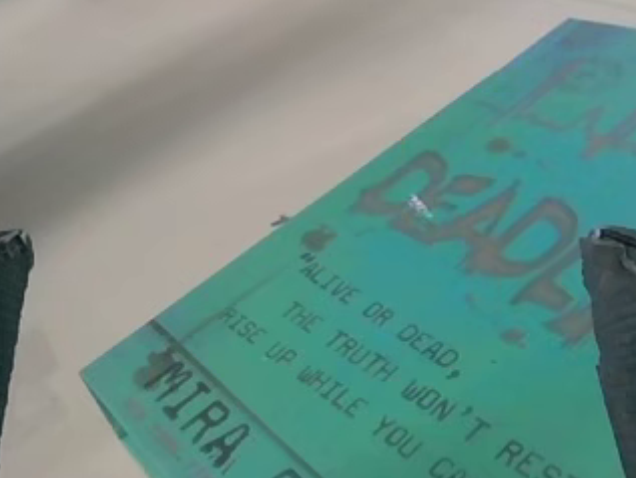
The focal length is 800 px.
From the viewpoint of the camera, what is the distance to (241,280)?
261 millimetres

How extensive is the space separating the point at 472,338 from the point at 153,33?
0.382 metres

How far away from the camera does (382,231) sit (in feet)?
0.863

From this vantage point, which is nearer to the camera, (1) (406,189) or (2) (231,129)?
(1) (406,189)

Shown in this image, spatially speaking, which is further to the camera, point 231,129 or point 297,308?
point 231,129

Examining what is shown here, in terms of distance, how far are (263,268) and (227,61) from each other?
225 mm

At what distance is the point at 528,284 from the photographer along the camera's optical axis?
0.753 feet

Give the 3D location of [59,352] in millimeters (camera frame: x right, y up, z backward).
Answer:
(-96, -42, -290)

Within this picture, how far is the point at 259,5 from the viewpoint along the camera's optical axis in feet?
1.685

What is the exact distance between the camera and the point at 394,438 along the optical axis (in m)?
0.200

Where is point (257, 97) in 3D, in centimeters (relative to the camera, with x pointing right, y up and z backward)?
(-3.2, 7.3, -40.8)

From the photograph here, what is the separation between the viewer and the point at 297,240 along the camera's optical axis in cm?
27.0

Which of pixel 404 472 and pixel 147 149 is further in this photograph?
pixel 147 149

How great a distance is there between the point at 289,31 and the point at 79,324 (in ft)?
0.786

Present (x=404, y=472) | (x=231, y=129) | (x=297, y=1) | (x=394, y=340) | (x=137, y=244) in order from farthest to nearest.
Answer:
(x=297, y=1) → (x=231, y=129) → (x=137, y=244) → (x=394, y=340) → (x=404, y=472)

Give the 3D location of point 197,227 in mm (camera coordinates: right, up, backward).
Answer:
(-50, 4, -327)

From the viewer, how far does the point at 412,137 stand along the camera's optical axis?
0.992ft

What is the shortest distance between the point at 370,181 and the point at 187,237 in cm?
8.4

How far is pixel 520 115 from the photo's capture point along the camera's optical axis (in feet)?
0.965

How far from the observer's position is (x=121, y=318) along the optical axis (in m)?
0.296

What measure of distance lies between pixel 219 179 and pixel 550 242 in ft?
0.528

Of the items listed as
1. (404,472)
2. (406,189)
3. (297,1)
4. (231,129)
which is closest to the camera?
(404,472)

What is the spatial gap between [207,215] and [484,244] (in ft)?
0.427
